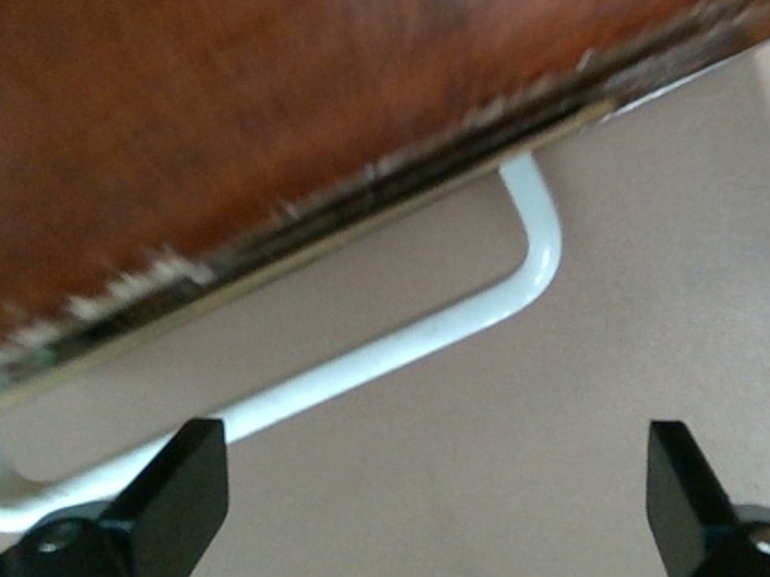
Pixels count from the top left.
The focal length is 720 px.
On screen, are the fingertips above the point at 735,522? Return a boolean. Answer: true
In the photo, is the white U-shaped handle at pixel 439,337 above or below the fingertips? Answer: above
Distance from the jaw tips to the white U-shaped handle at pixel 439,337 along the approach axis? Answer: 14.8 centimeters
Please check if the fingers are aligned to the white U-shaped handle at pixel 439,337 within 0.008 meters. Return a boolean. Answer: false
